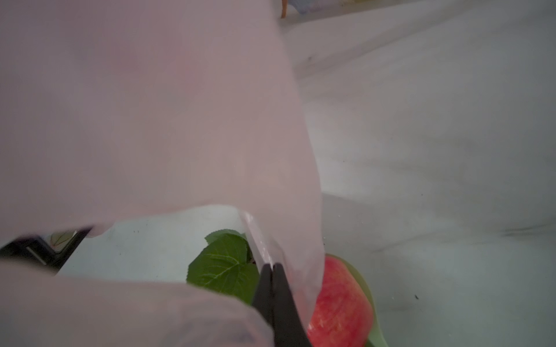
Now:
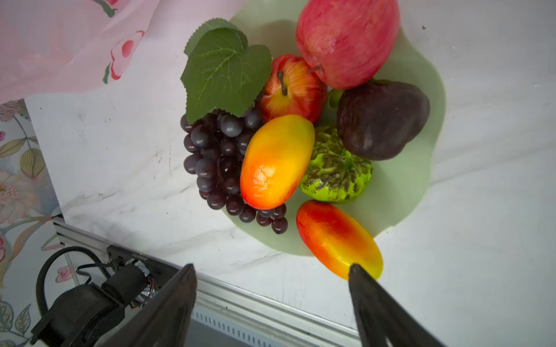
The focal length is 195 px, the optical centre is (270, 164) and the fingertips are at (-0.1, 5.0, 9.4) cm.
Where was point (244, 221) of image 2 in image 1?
out of view
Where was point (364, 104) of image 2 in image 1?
out of view
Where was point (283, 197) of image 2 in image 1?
out of view
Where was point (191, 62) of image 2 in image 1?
[200, 258]
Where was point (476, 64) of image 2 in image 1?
out of view
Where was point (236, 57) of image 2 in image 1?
[236, 268]
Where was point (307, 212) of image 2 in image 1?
out of view
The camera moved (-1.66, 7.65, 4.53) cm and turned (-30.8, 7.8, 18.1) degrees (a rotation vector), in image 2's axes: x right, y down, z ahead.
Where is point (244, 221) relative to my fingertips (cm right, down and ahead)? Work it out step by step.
Same point in image 1: out of view, so can't triangulate
Depth by eye ≈ 19.9 cm
Right of the camera ≈ -2.7 cm
Down from the camera ≈ 5.5 cm
Offset = (right, down, depth) - fingertips = (-2.7, 5.5, 19.9) - (-0.1, 5.0, 9.4) = (-2.6, 0.5, 10.5) cm
If I closed now, would that point be between the fingertips? no
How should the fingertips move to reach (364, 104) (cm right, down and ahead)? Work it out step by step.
Same point in image 1: out of view, so can't triangulate
Depth by eye ≈ 12.8 cm
Right of the camera ≈ 6.2 cm
Down from the camera ≈ -3.7 cm
Offset = (right, down, depth) - fingertips = (6.2, -3.7, 12.8) - (-0.1, 5.0, 9.4) = (6.3, -8.7, 3.4) cm
If I closed now, would that point be between the fingertips? no
